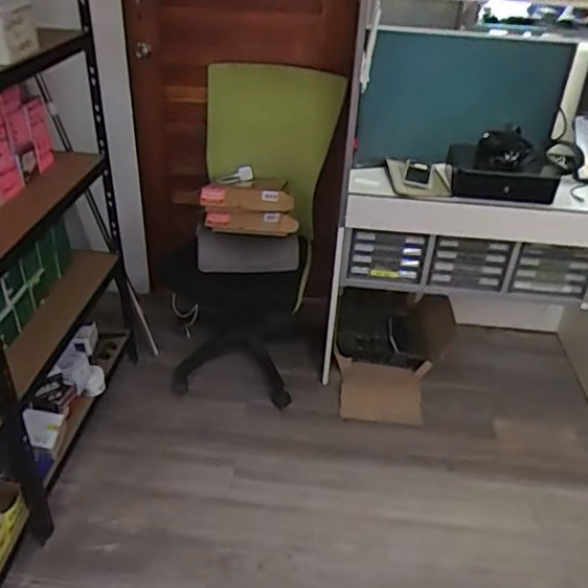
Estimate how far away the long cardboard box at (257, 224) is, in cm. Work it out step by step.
Endpoints: (204, 222), (299, 225)
True span ≈ 28.5 cm
Apparent span = √((299 − 204)² + (225 − 222)²) = 95 px
Focal length ≈ 590 px
Depth = focal length × true span / apparent span = 590 × 28.5 / 95 = 177.0 cm
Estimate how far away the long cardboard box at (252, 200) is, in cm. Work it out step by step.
Endpoints: (200, 197), (294, 202)
True span ≈ 28.0 cm
Apparent span = √((294 − 200)² + (202 − 197)²) = 94 px
Depth = focal length × true span / apparent span = 590 × 28.0 / 94 = 175.7 cm
